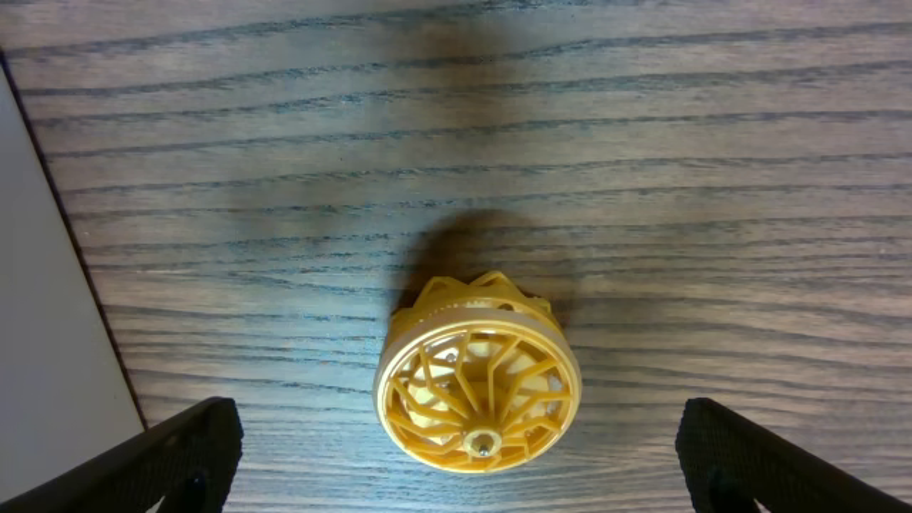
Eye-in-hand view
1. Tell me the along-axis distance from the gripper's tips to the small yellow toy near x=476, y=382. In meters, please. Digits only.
0.015
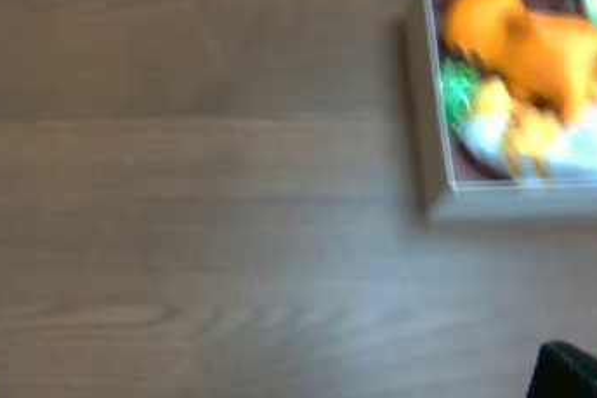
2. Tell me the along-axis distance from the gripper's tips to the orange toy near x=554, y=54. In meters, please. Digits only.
0.322
